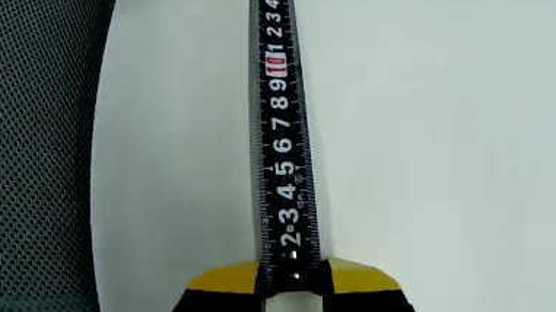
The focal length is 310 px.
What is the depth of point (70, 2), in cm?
17.9
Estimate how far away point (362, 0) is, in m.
0.171
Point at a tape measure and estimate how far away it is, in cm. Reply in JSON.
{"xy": [283, 181], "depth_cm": 12.7}
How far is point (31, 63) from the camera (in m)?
0.145
